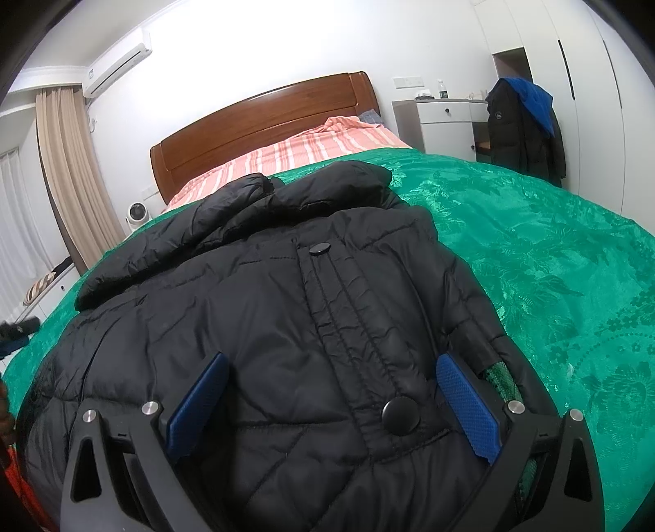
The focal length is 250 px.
Tell me the distance from the viewpoint to the spot at pixel (x=192, y=437).
[1] 16 millimetres
[2] 62 millimetres
[3] 8 millimetres
[4] 31 millimetres
2
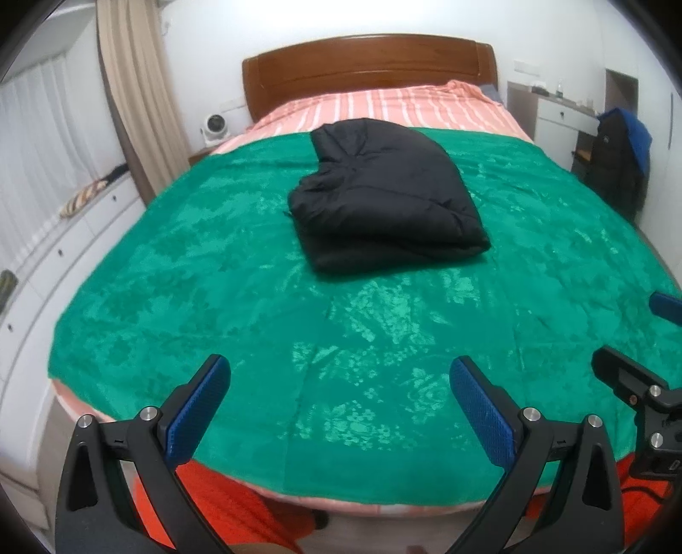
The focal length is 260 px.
Tell me the distance from the viewpoint to the spot at pixel (x=429, y=347).
[1] 259 millimetres
[2] 665 millimetres
[3] 415 millimetres
1
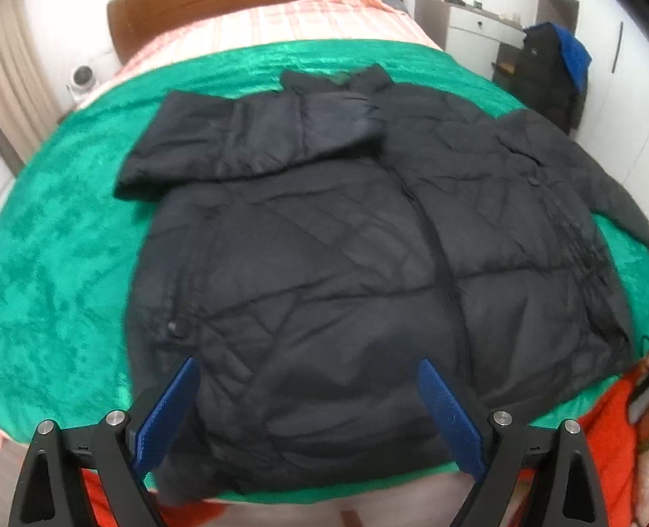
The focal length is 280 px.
Tell me the distance from the viewpoint to the spot at pixel (x=395, y=238).
[1] 228 millimetres
[2] 360 millimetres
[3] 91 millimetres
[4] 144 millimetres
1
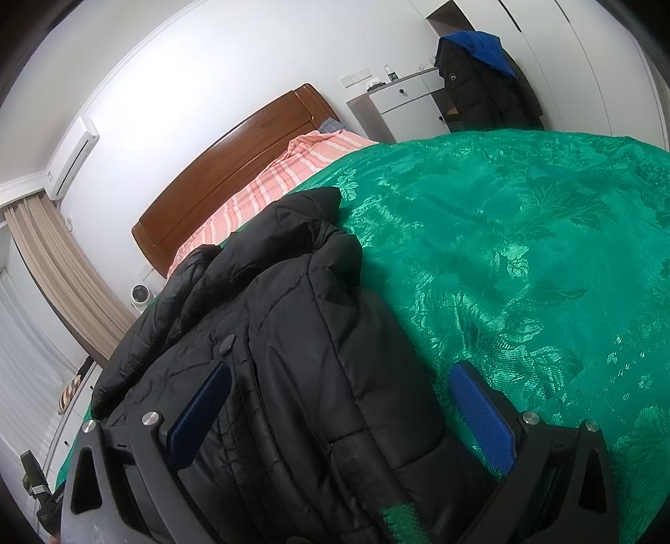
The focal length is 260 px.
Tell me the distance from the viewpoint to the spot at pixel (x=327, y=252).
[1] 98 millimetres
[2] 151 millimetres
2
